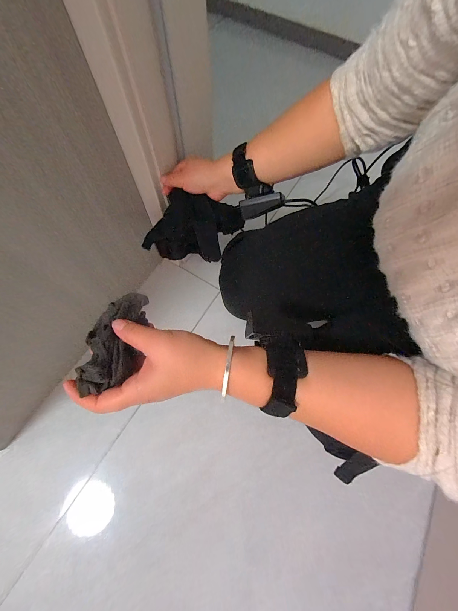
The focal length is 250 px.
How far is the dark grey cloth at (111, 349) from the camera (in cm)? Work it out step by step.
Edges: (133, 292), (99, 395)
Real span ≈ 10.4 cm
Apparent span = √((133 - 99)² + (395 - 292)²) = 108 px
Depth = focal length · real span / apparent span = 250 · 10.4 / 108 = 24.1 cm
